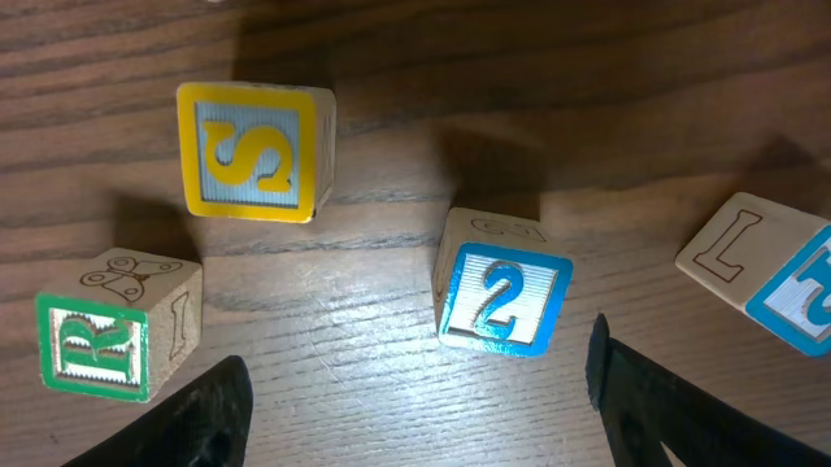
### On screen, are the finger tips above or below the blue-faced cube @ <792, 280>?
below

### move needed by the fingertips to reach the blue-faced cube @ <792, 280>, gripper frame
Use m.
0.097m right, 0.016m up, 0.020m forward

